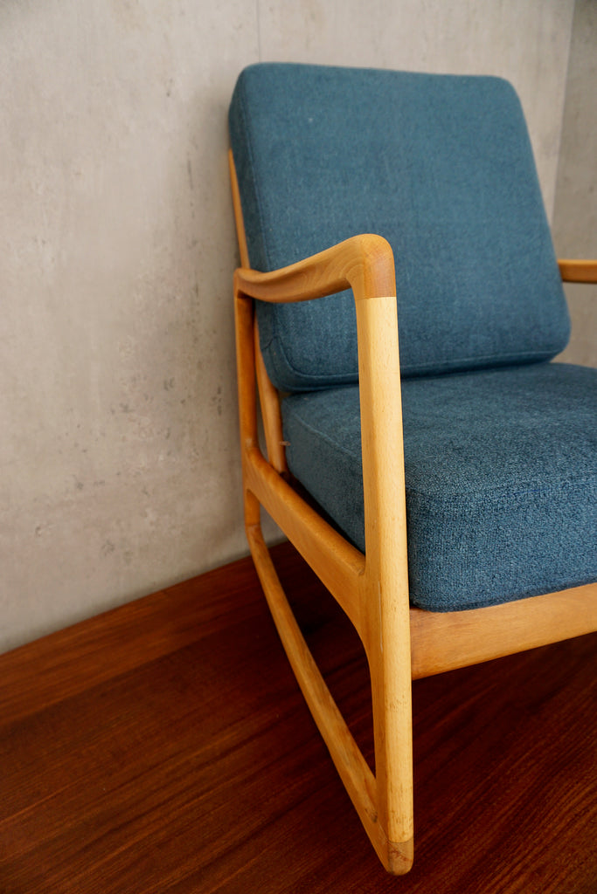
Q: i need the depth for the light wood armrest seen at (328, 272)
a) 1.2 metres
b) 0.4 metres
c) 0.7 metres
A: a
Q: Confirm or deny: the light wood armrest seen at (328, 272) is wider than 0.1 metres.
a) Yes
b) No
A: b
